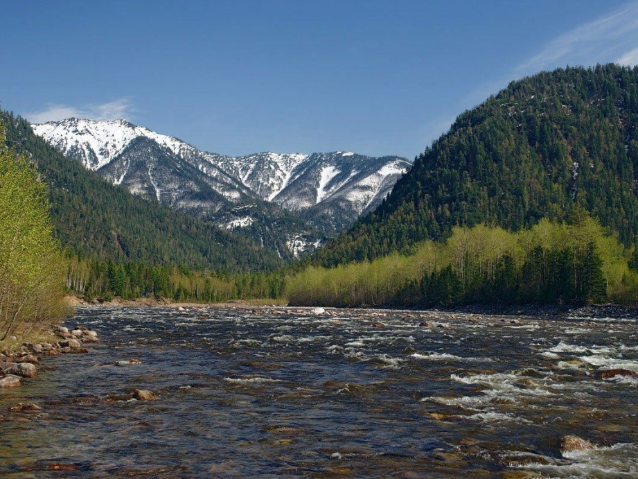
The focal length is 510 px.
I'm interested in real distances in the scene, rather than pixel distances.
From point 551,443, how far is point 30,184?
3810 cm

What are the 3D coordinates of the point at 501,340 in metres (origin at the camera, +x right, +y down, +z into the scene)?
(16.50, 9.14, 46.42)

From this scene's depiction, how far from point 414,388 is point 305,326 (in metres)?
42.3

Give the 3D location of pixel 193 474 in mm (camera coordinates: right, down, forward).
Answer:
(-3177, 5950, 12857)

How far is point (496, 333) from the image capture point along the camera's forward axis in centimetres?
5400

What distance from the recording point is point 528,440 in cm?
1595

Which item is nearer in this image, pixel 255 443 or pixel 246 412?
pixel 255 443

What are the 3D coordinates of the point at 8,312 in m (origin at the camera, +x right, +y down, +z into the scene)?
(-24.28, 5.70, 39.40)

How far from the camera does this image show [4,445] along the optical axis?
47.7ft

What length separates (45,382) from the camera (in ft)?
81.0

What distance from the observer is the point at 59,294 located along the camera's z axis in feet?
169

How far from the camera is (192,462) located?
13.8 m

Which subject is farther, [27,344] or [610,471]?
[27,344]

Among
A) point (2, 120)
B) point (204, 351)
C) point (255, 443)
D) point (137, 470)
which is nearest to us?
point (137, 470)

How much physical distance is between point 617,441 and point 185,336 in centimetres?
4253

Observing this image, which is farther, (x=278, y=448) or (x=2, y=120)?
(x=2, y=120)

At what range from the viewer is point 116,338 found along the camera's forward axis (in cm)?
4953

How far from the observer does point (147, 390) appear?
22.6 meters

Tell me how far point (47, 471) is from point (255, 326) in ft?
180

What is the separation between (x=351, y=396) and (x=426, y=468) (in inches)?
360

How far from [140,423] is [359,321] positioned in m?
61.3

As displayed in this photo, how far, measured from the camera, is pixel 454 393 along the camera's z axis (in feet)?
75.3

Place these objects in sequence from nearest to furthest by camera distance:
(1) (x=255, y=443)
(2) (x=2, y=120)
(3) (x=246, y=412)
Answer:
(1) (x=255, y=443)
(3) (x=246, y=412)
(2) (x=2, y=120)
